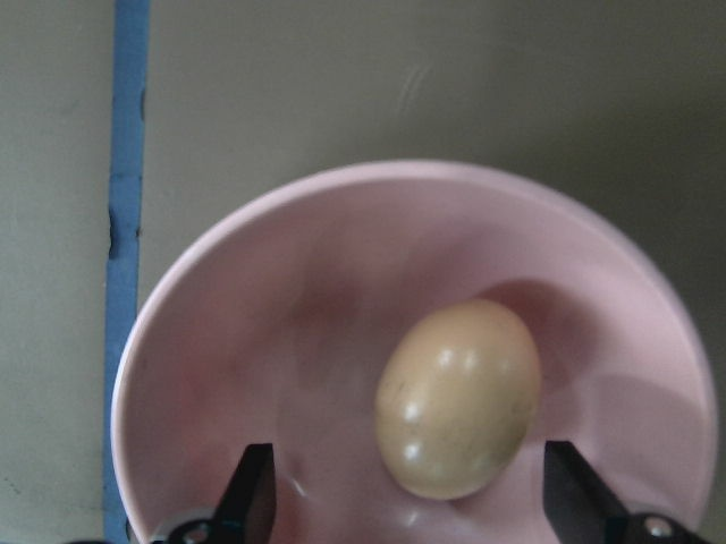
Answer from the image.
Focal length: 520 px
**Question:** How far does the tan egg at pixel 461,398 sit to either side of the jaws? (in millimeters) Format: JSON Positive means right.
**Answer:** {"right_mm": 11}

